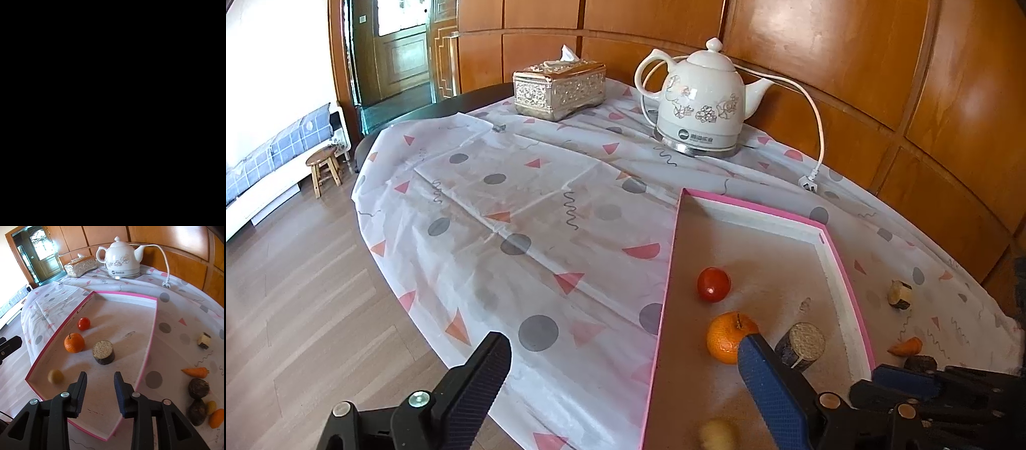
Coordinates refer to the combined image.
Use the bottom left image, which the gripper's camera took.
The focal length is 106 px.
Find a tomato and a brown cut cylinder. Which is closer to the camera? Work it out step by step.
Tomato: at (84, 323), depth ≈ 22.7 cm
Brown cut cylinder: at (103, 352), depth ≈ 16.8 cm
Compare the depths: 16.8 < 22.7
Answer: brown cut cylinder
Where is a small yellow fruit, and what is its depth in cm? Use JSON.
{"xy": [55, 376], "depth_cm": 16.8}
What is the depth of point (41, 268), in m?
2.732
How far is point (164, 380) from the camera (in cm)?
14.9
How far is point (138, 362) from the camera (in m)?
0.172
